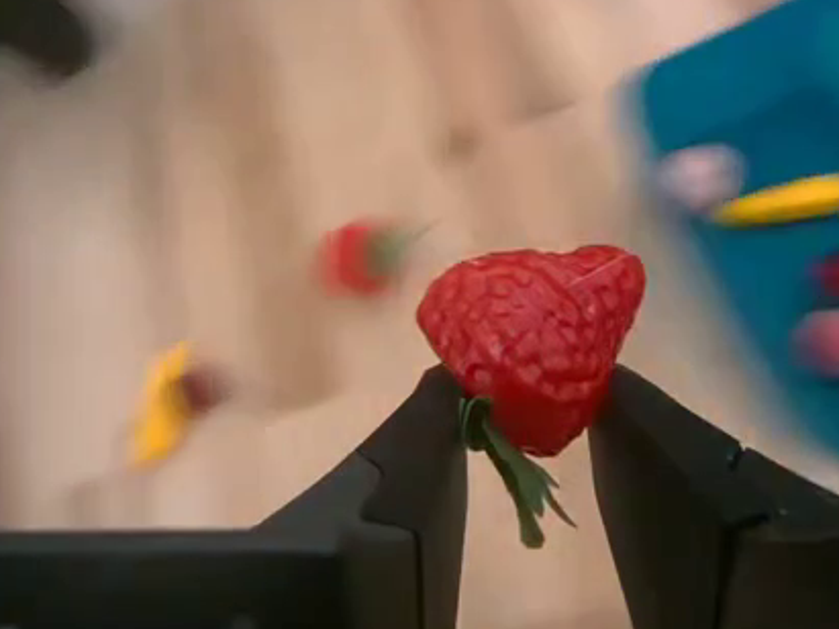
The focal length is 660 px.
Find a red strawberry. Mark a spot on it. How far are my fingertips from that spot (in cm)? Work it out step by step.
Where the fingertips would meet: at (527, 389), depth ≈ 10.9 cm
Red strawberry: at (535, 346), depth ≈ 9.1 cm
Ahead = object depth - fingertip depth = 9.1 - 10.9 = -1.8 cm
Right of the fingertips ≈ -0.1 cm
Down from the fingertips ≈ -0.9 cm
Total distance = sqrt(ahead^2 + right^2 + down^2) = sqrt((-1.8)^2 + (-0.1)^2 + (-0.9)^2) = 2.0 cm
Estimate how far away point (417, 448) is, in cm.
7.5
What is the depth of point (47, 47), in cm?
44.4
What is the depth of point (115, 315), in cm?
39.7
